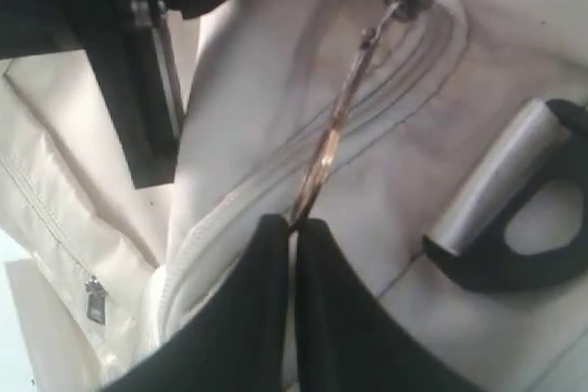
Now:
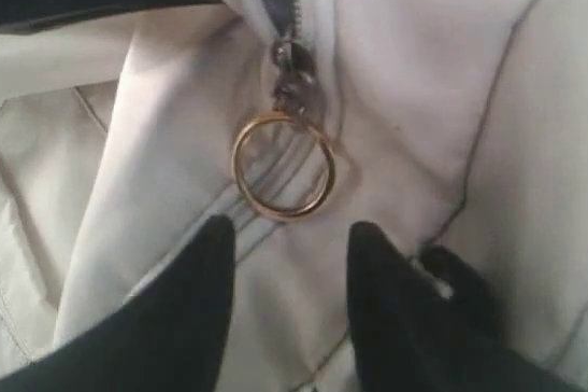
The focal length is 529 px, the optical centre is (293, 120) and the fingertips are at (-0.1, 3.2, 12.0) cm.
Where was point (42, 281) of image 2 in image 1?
[89, 200]
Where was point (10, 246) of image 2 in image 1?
[52, 173]
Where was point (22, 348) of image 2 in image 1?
[82, 265]
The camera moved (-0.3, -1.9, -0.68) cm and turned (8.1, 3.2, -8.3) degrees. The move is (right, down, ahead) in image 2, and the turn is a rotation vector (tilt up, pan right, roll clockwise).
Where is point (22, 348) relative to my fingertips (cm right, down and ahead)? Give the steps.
Match in image 1: (82, 265)
Lens distortion: small
Without the rotation = (82, 265) rotated by (-8.1, -3.2, 8.3) degrees = (10, 317)
Disparity in y = 317 - 348 = -31 px
Pixels from centre = 317 - 120 = 197 px
Depth = (focal length * move down - pixels from centre * move ahead) / disparity = (529 * (-1.9) - 197 * (-0.68)) / (-31) = (-1005.1 - (-133.96)) / (-31) = -871.14 / (-31) = 28.1 cm
Right of the camera ≈ -14.2 cm
Down from the camera ≈ 12.0 cm
From the fingertips = (right, down, depth) - fingertips = (-14.2, 12.0, 28.1) - (-0.1, 3.2, 12.0) = (-14.1, 8.8, 16.1) cm
Is that point where the fingertips would close? no
